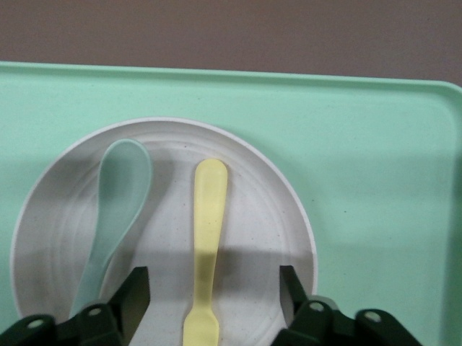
Suppose you stand behind the camera facing the same way. Which shoulder, right or left, is the tray at (375, 180) closer to?
right

If the pale yellow fork at (209, 215) slid into the mint-green spoon at (118, 195), which way would the mint-green spoon at (118, 195) get knocked from the camera's view, right or left?
left

Suppose the pale yellow fork at (209, 215) is rotated so it points at the mint-green spoon at (118, 195). Does it then point right or left in the camera's view?
left

